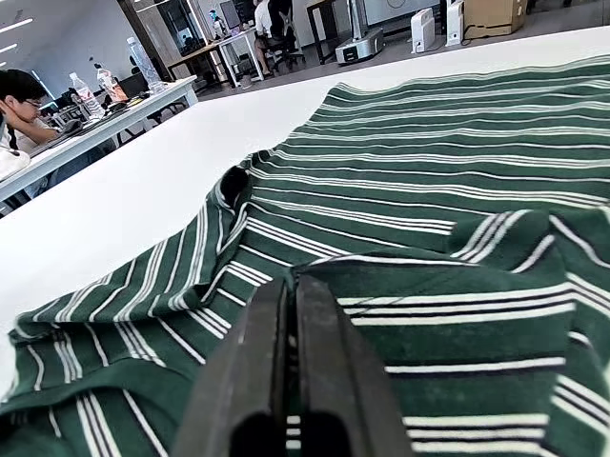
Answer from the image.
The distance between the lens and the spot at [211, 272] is 18 centimetres.
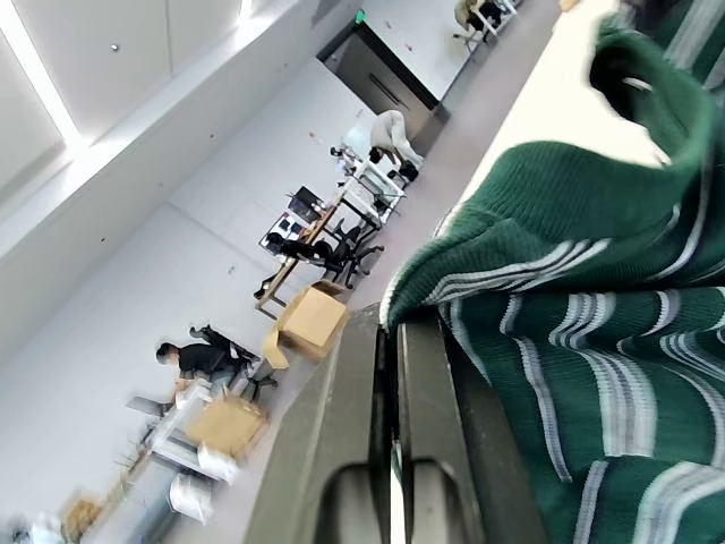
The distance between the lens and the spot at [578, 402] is 9 centimetres.
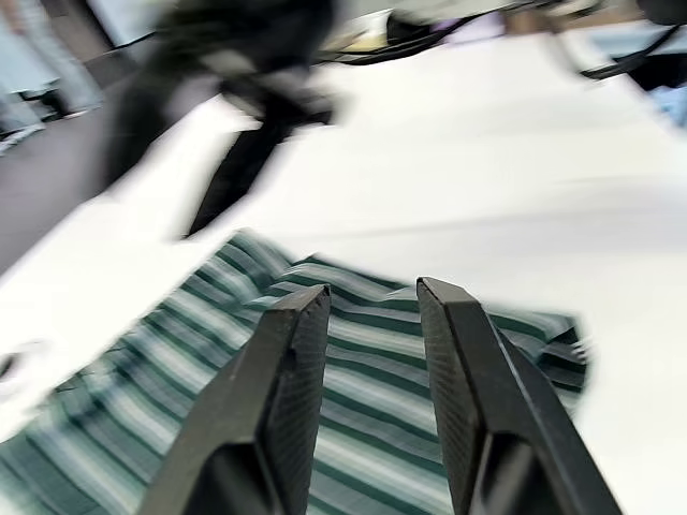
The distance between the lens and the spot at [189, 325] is 28 centimetres.
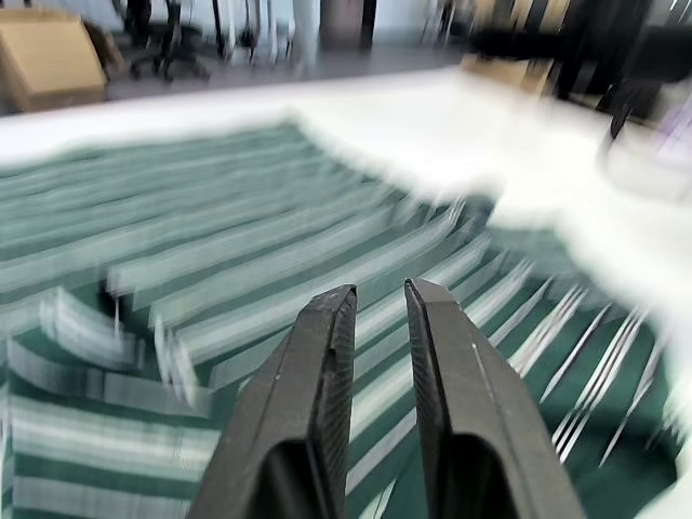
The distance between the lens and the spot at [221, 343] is 20 centimetres.
